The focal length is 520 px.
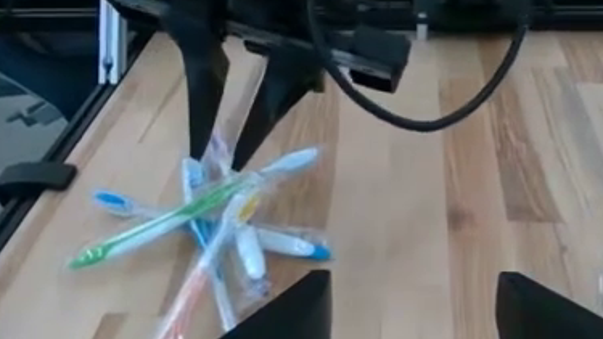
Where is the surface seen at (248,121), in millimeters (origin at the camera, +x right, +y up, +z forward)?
(-29, 27, 307)

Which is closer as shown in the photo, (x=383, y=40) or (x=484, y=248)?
(x=383, y=40)

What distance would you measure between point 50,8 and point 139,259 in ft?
1.422

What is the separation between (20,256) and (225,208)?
15.3 centimetres

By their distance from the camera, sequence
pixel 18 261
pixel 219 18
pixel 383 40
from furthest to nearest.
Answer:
pixel 18 261, pixel 219 18, pixel 383 40

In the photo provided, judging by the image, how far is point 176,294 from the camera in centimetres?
34.9

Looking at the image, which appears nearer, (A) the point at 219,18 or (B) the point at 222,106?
(A) the point at 219,18

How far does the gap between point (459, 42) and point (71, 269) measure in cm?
42.7

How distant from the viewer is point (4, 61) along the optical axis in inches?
49.65

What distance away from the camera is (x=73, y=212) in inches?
16.61

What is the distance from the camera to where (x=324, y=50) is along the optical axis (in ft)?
0.946

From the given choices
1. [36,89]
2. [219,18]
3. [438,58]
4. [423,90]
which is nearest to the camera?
[219,18]

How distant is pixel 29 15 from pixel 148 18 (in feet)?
1.324

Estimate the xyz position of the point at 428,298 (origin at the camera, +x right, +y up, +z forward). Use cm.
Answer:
(8.1, -8.2, 32.2)

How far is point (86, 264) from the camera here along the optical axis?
0.371m

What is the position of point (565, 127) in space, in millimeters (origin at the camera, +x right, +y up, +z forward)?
(229, 37, 432)

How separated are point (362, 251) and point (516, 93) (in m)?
0.238

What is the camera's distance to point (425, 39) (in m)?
0.568

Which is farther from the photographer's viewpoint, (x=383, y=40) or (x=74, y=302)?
(x=74, y=302)

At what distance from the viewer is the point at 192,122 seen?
31.1cm

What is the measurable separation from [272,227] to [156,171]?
12.3cm

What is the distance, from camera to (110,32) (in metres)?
0.566

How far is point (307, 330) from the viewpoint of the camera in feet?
0.263
